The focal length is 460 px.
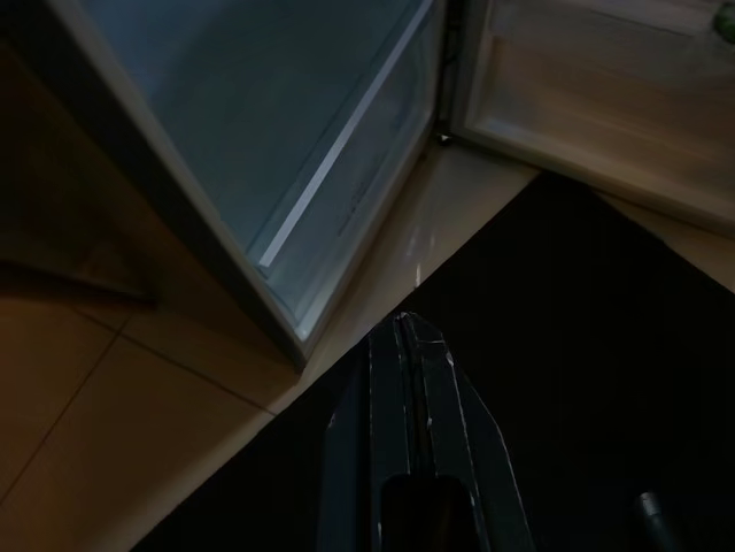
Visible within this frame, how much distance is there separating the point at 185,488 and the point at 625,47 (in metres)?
0.84

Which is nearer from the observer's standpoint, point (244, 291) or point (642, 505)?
point (244, 291)

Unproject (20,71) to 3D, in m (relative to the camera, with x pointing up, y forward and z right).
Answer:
(0.092, 0.202, -0.155)

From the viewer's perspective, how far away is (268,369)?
76.5cm

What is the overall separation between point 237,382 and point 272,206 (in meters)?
0.36

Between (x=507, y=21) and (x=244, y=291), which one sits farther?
(x=507, y=21)

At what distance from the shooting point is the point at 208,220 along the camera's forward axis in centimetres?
35.4

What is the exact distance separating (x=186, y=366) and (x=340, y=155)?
466mm

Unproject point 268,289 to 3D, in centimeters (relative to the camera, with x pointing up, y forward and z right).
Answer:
(-1.1, 52.5, -11.5)

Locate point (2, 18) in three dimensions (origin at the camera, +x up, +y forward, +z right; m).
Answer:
(0.102, 0.178, -0.143)

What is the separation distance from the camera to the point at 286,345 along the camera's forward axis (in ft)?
2.13

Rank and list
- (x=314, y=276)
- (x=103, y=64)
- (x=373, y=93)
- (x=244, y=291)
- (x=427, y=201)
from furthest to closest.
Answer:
(x=427, y=201) > (x=314, y=276) > (x=373, y=93) > (x=244, y=291) > (x=103, y=64)

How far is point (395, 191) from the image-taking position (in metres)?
0.83

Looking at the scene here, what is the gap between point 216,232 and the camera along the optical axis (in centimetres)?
37.2

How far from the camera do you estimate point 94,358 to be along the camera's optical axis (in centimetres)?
80.8

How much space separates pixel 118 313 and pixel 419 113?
64.8 centimetres

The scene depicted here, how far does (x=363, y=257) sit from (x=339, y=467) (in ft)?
2.43

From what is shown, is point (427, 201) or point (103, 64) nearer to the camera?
point (103, 64)

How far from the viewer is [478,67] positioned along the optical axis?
0.68 metres

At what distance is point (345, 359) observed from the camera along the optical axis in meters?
0.75

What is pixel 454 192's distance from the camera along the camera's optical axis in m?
0.85

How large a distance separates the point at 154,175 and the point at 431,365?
0.26 meters

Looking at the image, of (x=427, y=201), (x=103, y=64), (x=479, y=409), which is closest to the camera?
(x=479, y=409)
